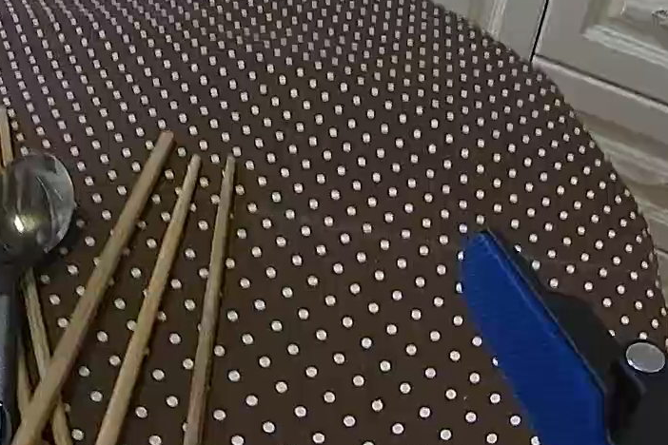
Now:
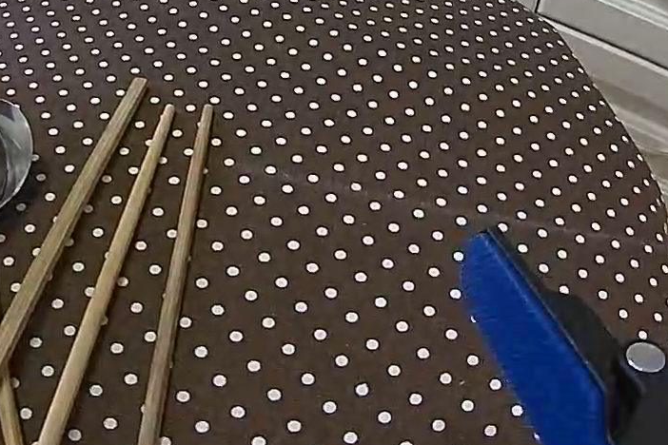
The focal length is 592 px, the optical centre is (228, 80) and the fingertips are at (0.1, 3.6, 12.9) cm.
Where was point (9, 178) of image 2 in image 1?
[54, 225]
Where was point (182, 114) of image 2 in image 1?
[207, 164]
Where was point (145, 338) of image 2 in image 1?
[183, 366]
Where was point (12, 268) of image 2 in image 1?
[59, 306]
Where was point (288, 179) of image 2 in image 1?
[306, 222]
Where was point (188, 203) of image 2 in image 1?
[217, 245]
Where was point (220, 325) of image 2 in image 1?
[250, 352]
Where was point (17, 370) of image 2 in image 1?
[68, 397]
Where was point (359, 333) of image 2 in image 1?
[373, 357]
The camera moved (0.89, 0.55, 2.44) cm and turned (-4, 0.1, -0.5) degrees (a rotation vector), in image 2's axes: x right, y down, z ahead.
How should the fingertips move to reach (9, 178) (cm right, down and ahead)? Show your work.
Match in image 1: (54, 225)
Lens distortion: large, but it has little effect on this depth
With the camera's turn undone = (54, 225) rotated by (4, -0.1, 0.5) degrees = (54, 180)
Disparity in x = 54 - 9 = 45 px
Pixels from centre = 54 - 228 = -174 px
Depth = (focal length * move right - pixels from centre * move ahead) / disparity = (592 * 0.89 - (-174) * 2.44) / 45 = (526.88 - (-424.56)) / 45 = 951.44 / 45 = 21.1 cm
Right of the camera ≈ -8.3 cm
Down from the camera ≈ 3.7 cm
Offset = (right, down, depth) - fingertips = (-8.3, 3.7, 21.1) - (0.1, 3.6, 12.9) = (-8.4, 0.1, 8.2) cm
Between the fingers? no
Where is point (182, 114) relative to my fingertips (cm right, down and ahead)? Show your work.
Match in image 1: (207, 164)
Lens distortion: small
With the camera's turn undone = (207, 164) rotated by (4, -0.1, 0.5) degrees = (206, 122)
Disparity in x = 206 - 182 = 24 px
Pixels from centre = 206 - 228 = -22 px
Depth = (focal length * move right - pixels from centre * move ahead) / disparity = (592 * 0.89 - (-22) * 2.44) / 24 = (526.88 - (-53.68)) / 24 = 580.56 / 24 = 24.2 cm
Right of the camera = (x - centre x) * depth / focal length = (182 - 228) * 24.2 / 592 = -1.9 cm
Down from the camera = (y - centre y) * depth / focal length = (114 - 80) * 24.2 / 592 = 1.4 cm
Offset = (right, down, depth) - fingertips = (-1.9, 1.4, 24.2) - (0.1, 3.6, 12.9) = (-2.0, -2.2, 11.3) cm
Between the fingers? no
